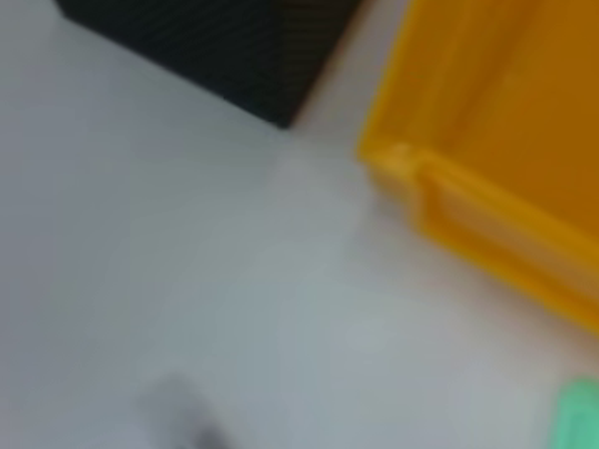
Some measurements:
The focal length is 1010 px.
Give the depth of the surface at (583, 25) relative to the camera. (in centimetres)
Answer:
28.4 centimetres
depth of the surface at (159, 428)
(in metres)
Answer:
0.259 metres
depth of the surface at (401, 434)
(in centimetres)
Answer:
25.7 centimetres
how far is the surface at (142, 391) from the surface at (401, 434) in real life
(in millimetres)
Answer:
68 millimetres
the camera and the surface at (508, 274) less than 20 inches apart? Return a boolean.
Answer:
True
